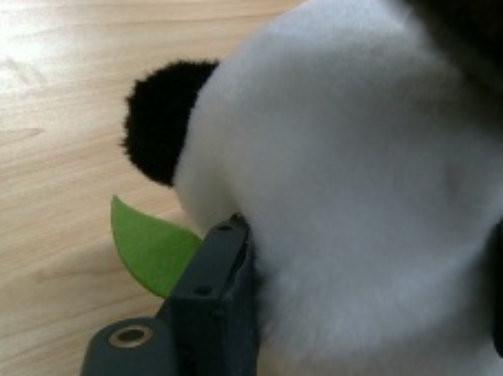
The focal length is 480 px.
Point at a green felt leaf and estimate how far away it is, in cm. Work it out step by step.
Position in the image: (147, 244)
Edge pixels: (128, 268), (158, 219)
Size in the image = √((158 - 128)² + (268 - 219)²) = 57 px
Actual size ≈ 2.0 cm
Distance from the camera = focal length × actual size / size in the image = 480 × 2.0 / 57 = 16.8 cm
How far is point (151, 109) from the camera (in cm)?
11.5
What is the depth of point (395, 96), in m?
0.085
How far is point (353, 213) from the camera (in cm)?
8.9
